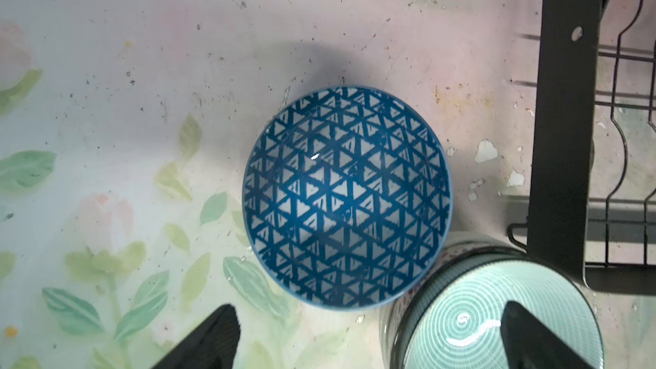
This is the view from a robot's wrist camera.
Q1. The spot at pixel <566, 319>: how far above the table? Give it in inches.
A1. 3.2

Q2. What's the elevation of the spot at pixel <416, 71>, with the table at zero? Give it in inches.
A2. 0.0

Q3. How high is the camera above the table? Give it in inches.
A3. 9.0

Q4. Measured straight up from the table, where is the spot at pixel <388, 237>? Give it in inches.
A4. 1.6

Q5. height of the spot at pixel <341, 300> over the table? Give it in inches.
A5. 3.0

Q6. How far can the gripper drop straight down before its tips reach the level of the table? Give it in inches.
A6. 5.3

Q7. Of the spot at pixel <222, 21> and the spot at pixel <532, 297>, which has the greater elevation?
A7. spot at pixel <532, 297>

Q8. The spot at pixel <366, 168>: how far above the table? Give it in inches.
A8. 1.0

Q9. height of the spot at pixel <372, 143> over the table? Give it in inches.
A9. 1.2

